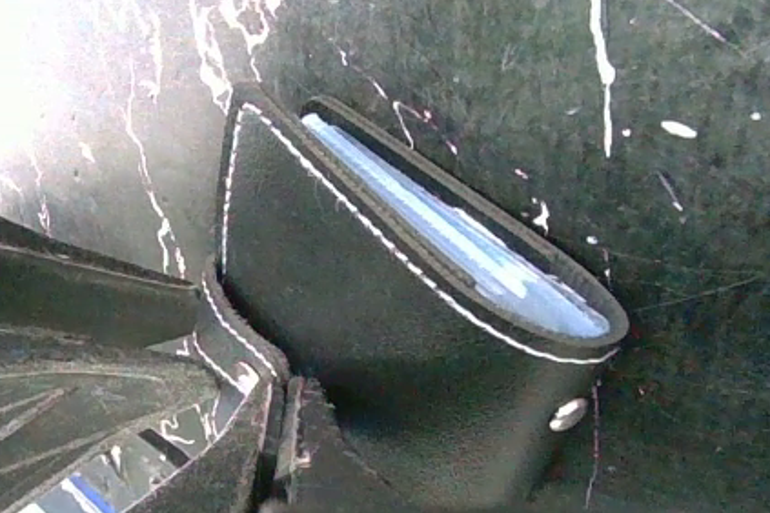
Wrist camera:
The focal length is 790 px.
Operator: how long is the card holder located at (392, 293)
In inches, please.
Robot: 2.9 in.
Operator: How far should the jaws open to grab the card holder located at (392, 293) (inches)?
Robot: 1.7 in.
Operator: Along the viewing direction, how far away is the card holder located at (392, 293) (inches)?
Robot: 4.8 in.
